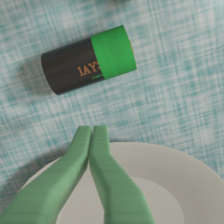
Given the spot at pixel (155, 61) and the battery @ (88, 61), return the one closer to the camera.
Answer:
battery @ (88, 61)
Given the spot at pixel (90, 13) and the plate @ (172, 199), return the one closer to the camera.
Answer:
spot at pixel (90, 13)
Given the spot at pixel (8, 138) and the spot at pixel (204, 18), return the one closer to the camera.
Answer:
spot at pixel (204, 18)
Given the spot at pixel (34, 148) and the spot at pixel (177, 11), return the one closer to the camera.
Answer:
spot at pixel (177, 11)
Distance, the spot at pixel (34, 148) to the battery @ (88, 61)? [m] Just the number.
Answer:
0.106
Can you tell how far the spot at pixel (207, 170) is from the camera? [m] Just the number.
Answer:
0.196
